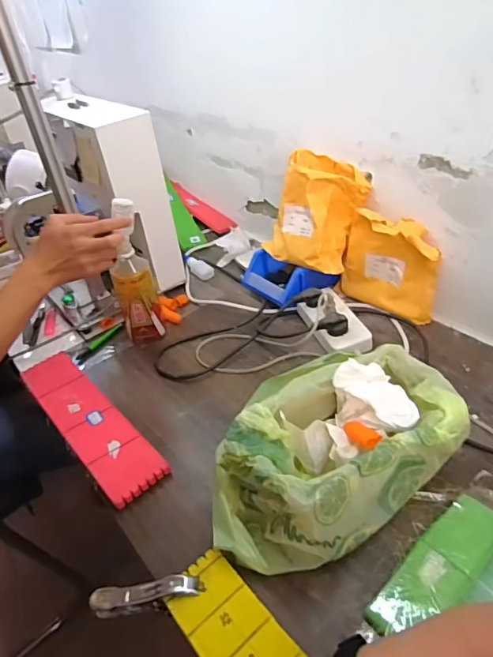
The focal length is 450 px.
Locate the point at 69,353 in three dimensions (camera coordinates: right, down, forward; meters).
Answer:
(-0.321, 0.045, 0.818)

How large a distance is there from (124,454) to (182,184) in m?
0.855

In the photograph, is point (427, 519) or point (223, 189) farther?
point (223, 189)

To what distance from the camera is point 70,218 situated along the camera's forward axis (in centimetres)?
66.4

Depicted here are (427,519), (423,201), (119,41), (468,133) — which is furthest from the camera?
(119,41)

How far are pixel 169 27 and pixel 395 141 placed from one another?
642mm

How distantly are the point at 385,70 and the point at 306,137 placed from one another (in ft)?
0.694

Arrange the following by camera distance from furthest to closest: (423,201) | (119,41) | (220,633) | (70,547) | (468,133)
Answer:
(119,41)
(70,547)
(423,201)
(468,133)
(220,633)

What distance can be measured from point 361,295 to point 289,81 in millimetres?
414

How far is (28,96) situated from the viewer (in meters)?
0.633

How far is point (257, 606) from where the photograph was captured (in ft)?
1.460

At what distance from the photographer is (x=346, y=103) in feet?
2.449

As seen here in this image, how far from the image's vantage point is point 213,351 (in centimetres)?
77.5

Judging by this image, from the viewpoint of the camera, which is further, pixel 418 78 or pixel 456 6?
pixel 418 78

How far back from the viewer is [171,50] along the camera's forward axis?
1.037 m

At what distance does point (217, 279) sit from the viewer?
3.160ft

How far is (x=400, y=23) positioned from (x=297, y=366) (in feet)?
1.659

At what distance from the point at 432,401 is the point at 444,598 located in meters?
0.197

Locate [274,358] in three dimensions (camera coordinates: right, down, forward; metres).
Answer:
(0.046, 0.050, 0.738)

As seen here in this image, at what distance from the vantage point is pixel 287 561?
47.7 centimetres

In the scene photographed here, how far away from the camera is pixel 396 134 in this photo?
0.690 meters

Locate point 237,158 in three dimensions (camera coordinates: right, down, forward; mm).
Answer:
(-20, -383, 1016)
